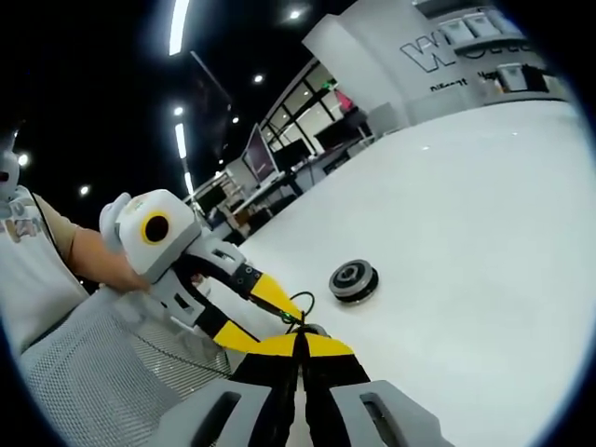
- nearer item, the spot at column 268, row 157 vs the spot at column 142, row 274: the spot at column 142, row 274
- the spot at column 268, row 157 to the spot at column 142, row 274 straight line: 0.70 m
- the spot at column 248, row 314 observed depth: 0.24 m
